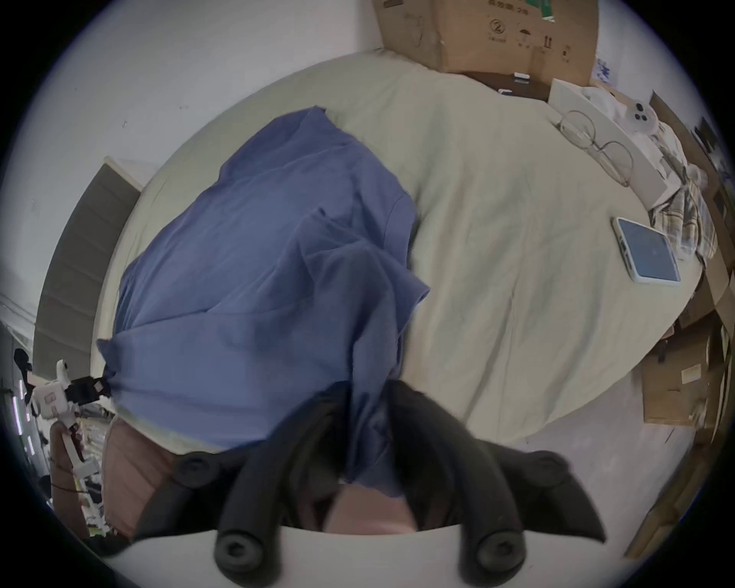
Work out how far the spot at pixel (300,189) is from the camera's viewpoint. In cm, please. 19.3 cm
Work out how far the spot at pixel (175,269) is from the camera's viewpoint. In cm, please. 19.5 cm
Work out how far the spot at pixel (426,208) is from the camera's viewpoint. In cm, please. 17.0 cm
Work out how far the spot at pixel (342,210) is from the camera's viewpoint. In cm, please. 17.7 cm
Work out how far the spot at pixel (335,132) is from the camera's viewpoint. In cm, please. 21.4 cm
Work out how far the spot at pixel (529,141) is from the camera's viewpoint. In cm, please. 17.5 cm
